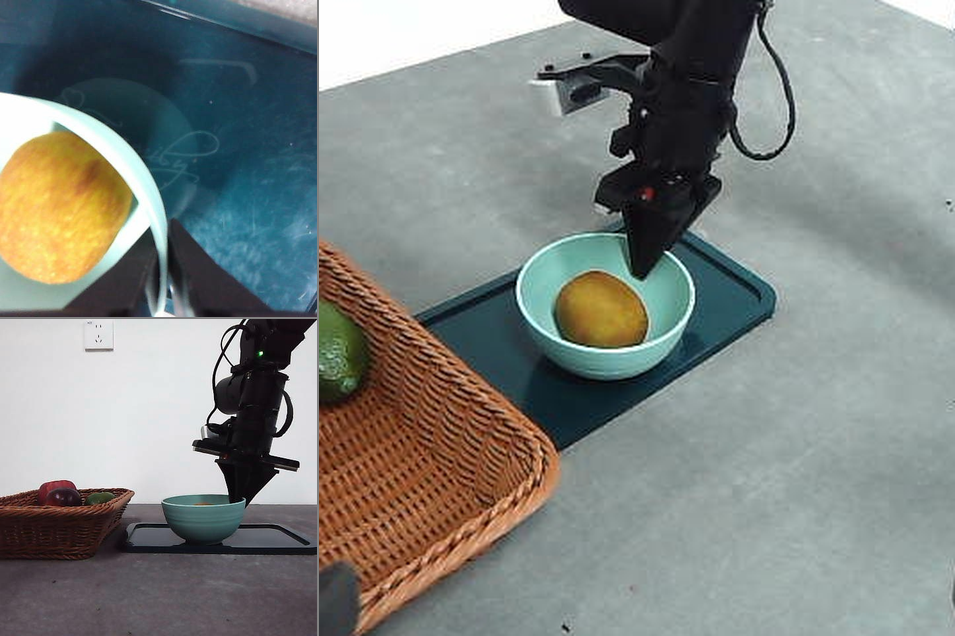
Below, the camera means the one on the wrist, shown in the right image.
Tell me how much farther the gripper must advance to line up with the basket at pixel x=417, y=465. I need it in mm. Leave out the unit.
341
What's the lateral misalignment of the basket at pixel x=417, y=465 relative to the jaws? I need it in mm. Leave out the unit. Use signs: + is left.
+149
how far ahead of the gripper tips is the orange-yellow fruit at pixel x=603, y=310 along its axis
I need it in mm. Leave out the unit.
426
Which side of the fingers is the orange-yellow fruit at pixel x=603, y=310 on, and how far over? I need it in mm. Leave out the unit. Use signs: + is left.
+40
